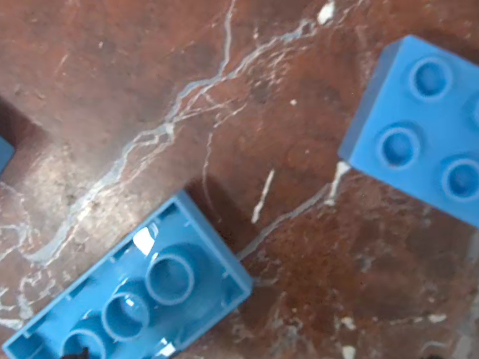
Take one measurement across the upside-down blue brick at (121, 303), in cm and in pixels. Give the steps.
Physical span ~ 3.2 cm
Opposite edges: (91, 268), (168, 358)
Span in pixels = sqrt((168 - 91)**2 + (358 - 268)**2) = 118 px
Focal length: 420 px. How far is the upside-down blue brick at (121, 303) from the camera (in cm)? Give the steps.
Distance = focal length * physical span / span in pixels = 420 * 3.2 / 118 = 11.4 cm
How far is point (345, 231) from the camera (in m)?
0.120
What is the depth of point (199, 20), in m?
0.119
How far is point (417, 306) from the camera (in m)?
0.121
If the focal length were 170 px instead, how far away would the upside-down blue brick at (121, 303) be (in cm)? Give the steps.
Distance = focal length * physical span / span in pixels = 170 * 3.2 / 118 = 4.6 cm
